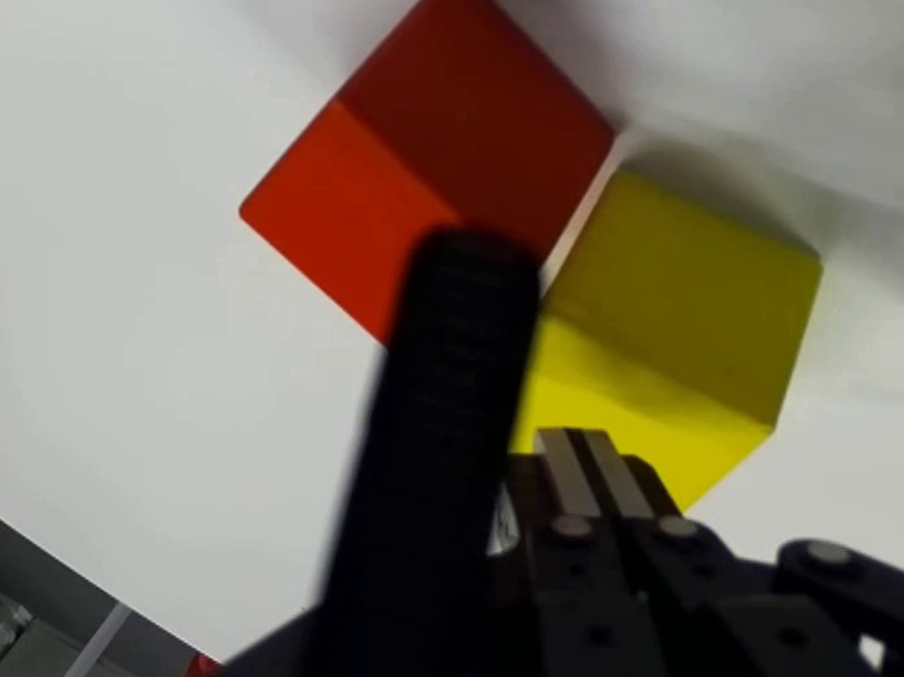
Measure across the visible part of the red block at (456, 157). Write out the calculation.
Real size ≈ 6.9 cm
Endpoints: (330, 298), (546, 57)
Apparent size = √((546 − 330)² + (298 − 57)²) = 324 px
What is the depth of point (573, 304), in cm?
17.4
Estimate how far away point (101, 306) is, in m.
0.377
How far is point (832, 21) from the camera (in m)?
0.156
